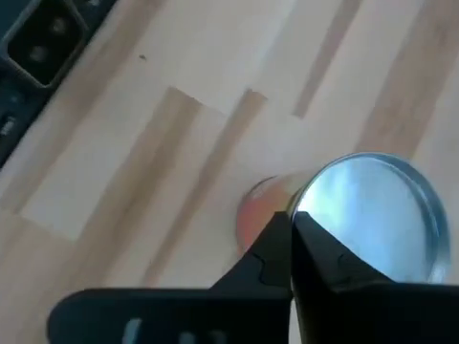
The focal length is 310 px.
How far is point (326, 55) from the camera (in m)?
0.212
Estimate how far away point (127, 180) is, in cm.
17.7
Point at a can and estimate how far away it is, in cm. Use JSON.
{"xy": [368, 197], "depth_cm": 12.0}
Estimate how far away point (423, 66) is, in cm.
22.9
